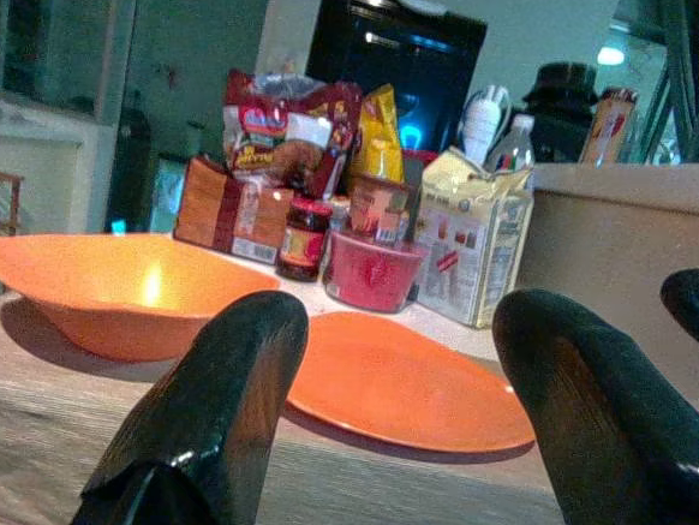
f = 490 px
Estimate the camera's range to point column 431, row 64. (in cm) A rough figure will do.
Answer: 82 centimeters
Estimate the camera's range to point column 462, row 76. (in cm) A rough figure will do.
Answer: 82 centimeters
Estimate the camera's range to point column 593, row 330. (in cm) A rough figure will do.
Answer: 7 centimeters
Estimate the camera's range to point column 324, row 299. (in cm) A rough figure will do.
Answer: 60 centimeters
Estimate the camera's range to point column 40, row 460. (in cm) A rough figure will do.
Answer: 29 centimeters
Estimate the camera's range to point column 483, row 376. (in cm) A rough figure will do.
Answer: 42 centimeters
